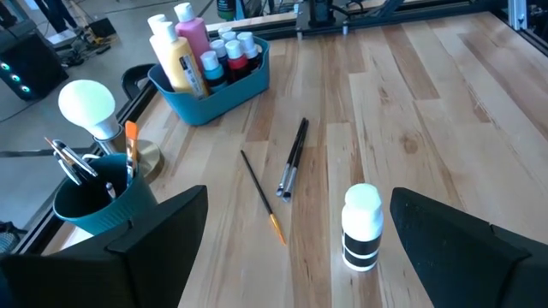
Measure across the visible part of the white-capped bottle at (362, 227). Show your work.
True size ≈ 3.1 cm
Endpoints: (342, 227), (382, 227)
Apparent size = 382 - 342 = 40 px
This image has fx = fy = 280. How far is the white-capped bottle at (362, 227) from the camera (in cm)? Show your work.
Depth = focal length * true size / apparent size = 280 * 3.1 / 40 = 21.7 cm
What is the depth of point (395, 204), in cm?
10.4
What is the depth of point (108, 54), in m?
3.33
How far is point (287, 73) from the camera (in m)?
0.57
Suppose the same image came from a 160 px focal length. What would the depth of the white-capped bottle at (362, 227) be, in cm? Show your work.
Depth = focal length * true size / apparent size = 160 * 3.1 / 40 = 12.4 cm
